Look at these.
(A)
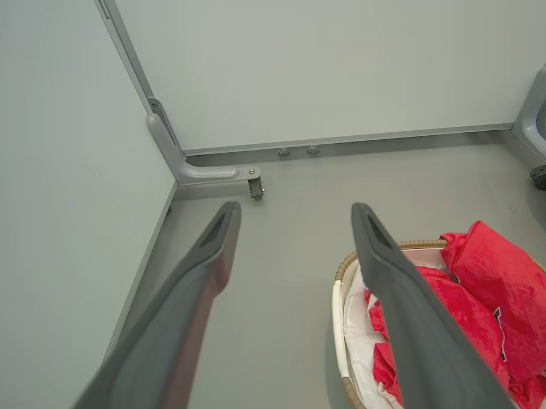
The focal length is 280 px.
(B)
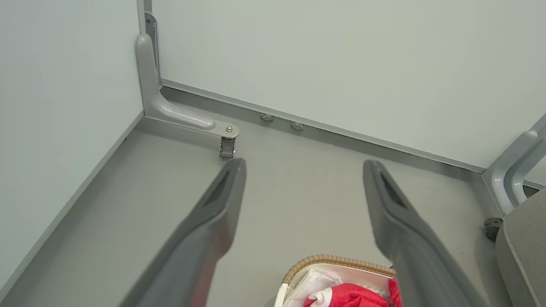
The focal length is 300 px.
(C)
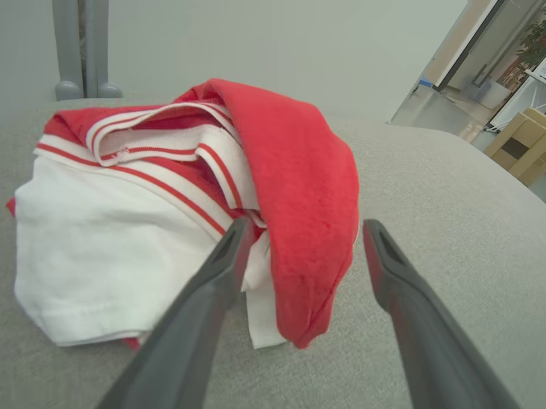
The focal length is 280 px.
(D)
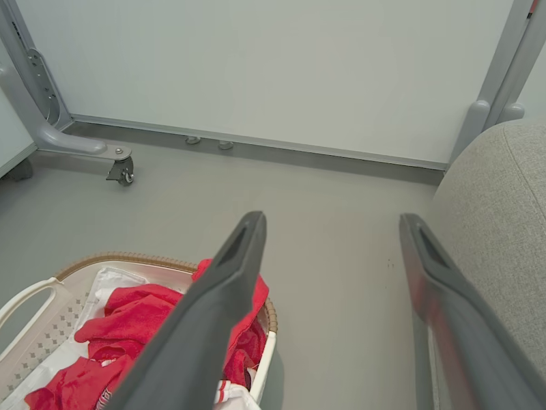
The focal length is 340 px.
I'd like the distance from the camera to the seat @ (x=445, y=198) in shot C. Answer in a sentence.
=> It's 44.4 cm away.
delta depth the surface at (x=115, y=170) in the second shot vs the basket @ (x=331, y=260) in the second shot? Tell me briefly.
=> About 21.4 cm.
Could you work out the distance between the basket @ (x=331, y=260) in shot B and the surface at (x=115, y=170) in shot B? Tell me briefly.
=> Estimated: 48.4 cm.
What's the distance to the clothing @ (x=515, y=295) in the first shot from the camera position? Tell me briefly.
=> Roughly 31.4 cm from the viewpoint.
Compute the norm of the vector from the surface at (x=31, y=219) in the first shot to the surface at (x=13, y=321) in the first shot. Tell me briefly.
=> Just about 10.9 cm.
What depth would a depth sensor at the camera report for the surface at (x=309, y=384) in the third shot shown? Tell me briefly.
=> Approximately 17.9 cm.
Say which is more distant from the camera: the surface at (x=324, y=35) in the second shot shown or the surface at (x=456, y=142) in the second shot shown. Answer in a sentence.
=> The surface at (x=456, y=142) in the second shot shown sits farther back.
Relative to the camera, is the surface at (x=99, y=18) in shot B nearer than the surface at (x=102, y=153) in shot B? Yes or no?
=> Yes
